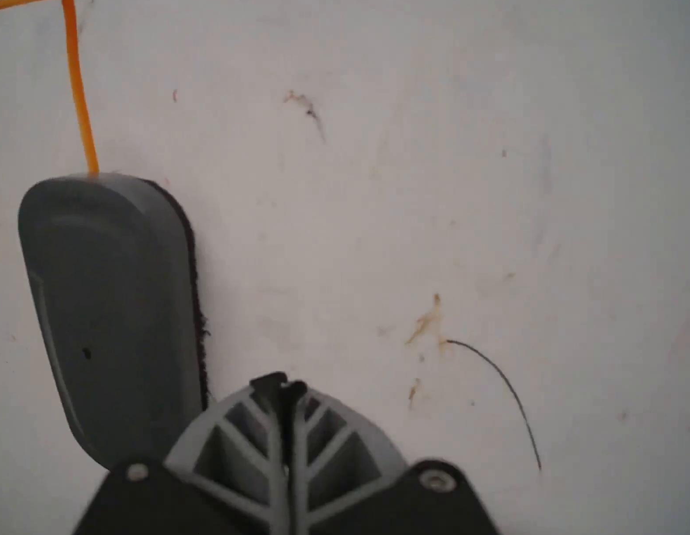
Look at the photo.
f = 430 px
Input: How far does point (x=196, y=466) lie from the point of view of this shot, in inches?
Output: 3.1 in
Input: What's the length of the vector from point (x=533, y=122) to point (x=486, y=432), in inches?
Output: 3.8 in
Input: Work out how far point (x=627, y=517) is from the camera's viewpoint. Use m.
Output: 0.144 m
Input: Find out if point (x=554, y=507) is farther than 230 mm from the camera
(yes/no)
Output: No
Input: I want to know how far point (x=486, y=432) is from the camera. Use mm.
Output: 141 mm
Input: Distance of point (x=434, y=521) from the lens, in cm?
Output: 6.7 cm
